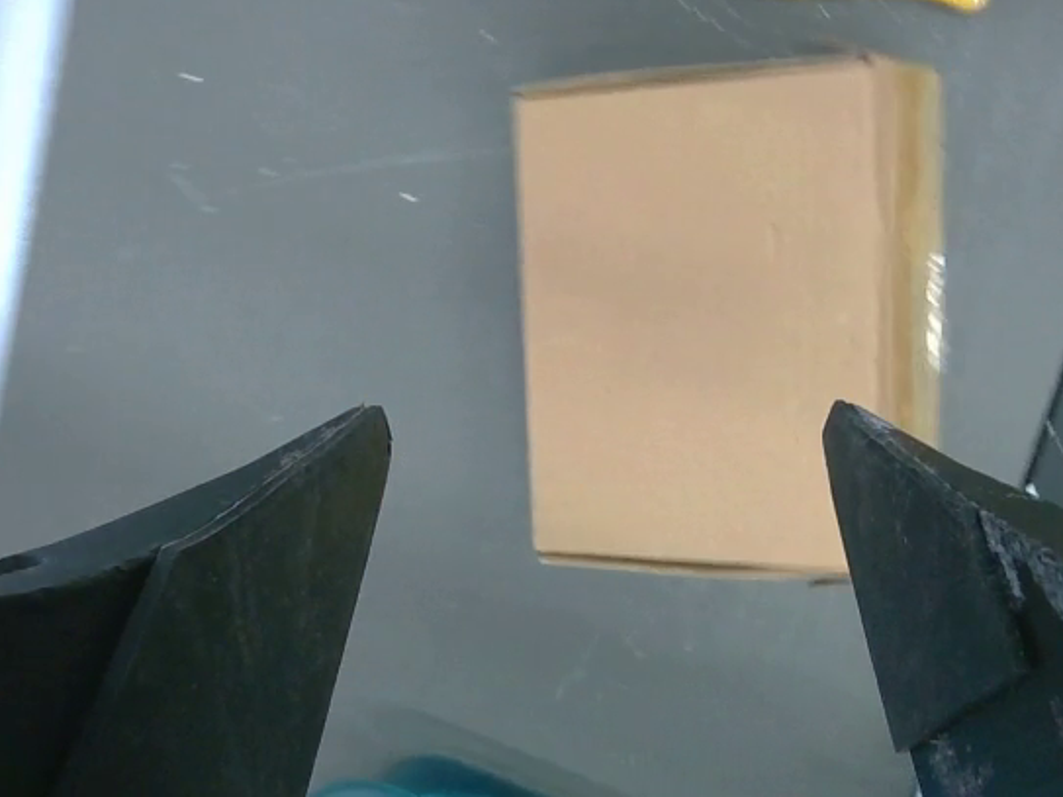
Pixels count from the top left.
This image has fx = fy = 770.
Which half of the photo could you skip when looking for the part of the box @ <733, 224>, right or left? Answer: left
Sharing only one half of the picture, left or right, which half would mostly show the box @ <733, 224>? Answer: right
